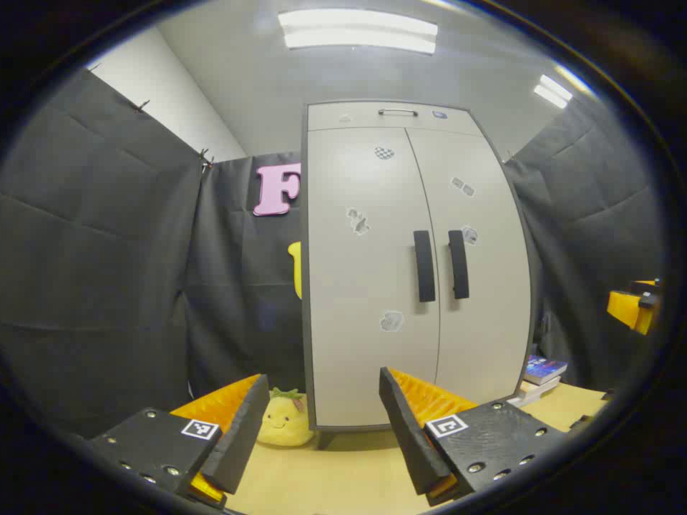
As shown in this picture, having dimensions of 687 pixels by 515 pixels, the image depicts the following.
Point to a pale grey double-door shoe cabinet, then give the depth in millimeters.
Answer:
[415,272], 521 millimeters

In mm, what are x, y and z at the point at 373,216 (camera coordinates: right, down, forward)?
(73, -113, 546)

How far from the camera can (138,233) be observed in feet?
2.307

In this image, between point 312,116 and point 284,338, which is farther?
point 284,338

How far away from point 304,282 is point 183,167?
1.195 metres

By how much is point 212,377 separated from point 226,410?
1219mm

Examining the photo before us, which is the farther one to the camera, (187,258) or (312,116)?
(187,258)

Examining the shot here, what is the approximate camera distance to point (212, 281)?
1020 mm

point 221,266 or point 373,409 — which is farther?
point 221,266

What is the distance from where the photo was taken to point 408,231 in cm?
53.9

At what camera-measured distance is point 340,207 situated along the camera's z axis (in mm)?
551

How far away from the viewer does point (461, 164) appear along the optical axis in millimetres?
585

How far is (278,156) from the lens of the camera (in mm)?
1212

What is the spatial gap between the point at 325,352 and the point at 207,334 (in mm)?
831

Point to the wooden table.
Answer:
[358,472]

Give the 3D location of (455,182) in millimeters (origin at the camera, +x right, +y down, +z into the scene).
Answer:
(325, -243, 569)

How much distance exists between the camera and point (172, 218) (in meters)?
0.937

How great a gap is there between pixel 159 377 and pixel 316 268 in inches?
38.84

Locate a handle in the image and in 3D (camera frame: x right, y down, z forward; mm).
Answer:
[398,112], at (204, -565, 628)

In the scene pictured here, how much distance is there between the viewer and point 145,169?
0.713m

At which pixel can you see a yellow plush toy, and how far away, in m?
[285, 421], 0.553 m
